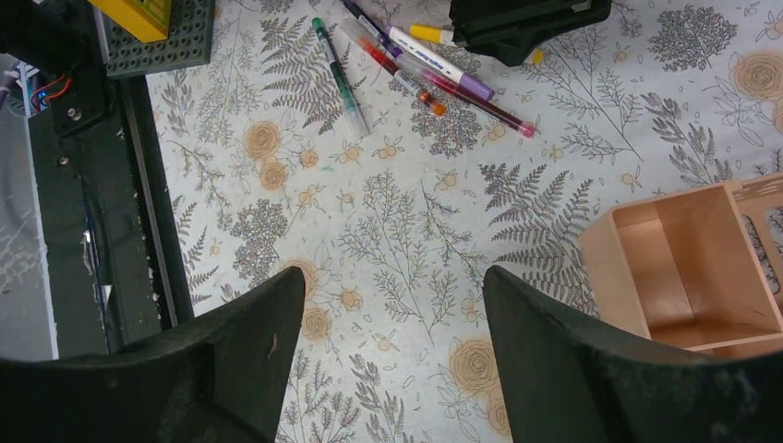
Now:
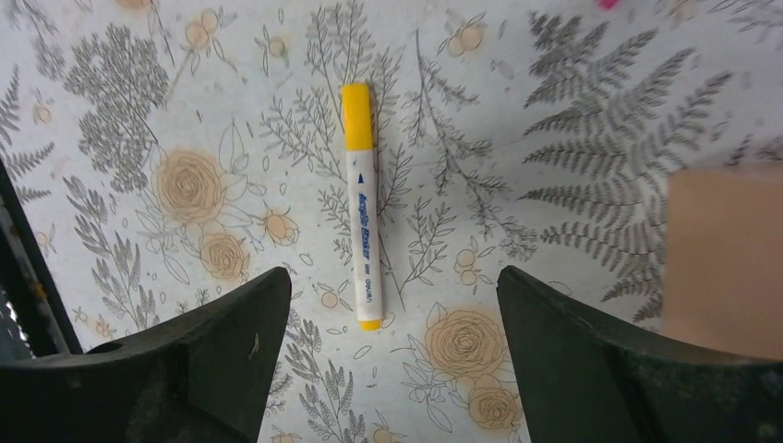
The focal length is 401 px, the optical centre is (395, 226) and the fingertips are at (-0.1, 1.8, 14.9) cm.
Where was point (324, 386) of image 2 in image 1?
[383, 413]
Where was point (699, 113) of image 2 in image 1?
[582, 200]
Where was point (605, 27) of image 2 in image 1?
[519, 166]
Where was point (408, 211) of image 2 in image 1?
[428, 279]
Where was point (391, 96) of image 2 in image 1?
[411, 215]
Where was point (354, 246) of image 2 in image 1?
[397, 305]
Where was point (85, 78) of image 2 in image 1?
[242, 227]
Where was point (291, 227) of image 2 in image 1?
[357, 298]
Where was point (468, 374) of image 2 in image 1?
[483, 389]
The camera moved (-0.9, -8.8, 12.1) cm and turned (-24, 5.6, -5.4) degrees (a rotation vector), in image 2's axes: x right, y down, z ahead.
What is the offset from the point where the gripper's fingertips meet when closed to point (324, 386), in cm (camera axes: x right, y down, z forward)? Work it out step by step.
Match in image 1: (383, 413)
Lens distortion: small
Without the rotation = (383, 413) rotated by (24, -5.6, 5.4) degrees = (337, 230)
Parallax in y = 230 - 386 = -156 px
Pixels from centre = 230 - 226 = 4 px
Depth = (focal length × move down - pixels from centre × move ahead) / parallax = (401 × (-8.8) - 4 × 12.1) / (-156) = (-3528.8 - 48.4) / (-156) = -3577.2 / (-156) = 22.9 cm
Right of the camera = (x - centre x) × depth / focal length = (324 - 395) × 22.9 / 401 = -4.1 cm
Down from the camera = (y - centre y) × depth / focal length = (386 - 226) × 22.9 / 401 = 9.1 cm
Offset = (right, down, depth) - fingertips = (-4.1, 9.1, 22.9) - (-0.1, 1.8, 14.9) = (-4.0, 7.3, 8.0) cm
Between the fingers? no
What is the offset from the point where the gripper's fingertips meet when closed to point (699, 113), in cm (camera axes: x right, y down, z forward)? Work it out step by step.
Match in image 1: (582, 200)
Lens distortion: small
Without the rotation = (582, 200) rotated by (24, -5.6, 5.4) degrees = (564, 39)
Parallax in x = 564 - 699 = -135 px
Pixels from centre = 564 - 395 = 169 px
Depth = (focal length × move right - pixels from centre × move ahead) / parallax = (401 × (-0.9) - 169 × 12.1) / (-135) = (-360.9 - 2044.9) / (-135) = -2405.8 / (-135) = 17.8 cm
Right of the camera ≈ 13.7 cm
Down from the camera ≈ -5.1 cm
Offset = (right, down, depth) - fingertips = (13.7, -5.1, 17.8) - (-0.1, 1.8, 14.9) = (13.8, -6.9, 2.9) cm
Between the fingers? no
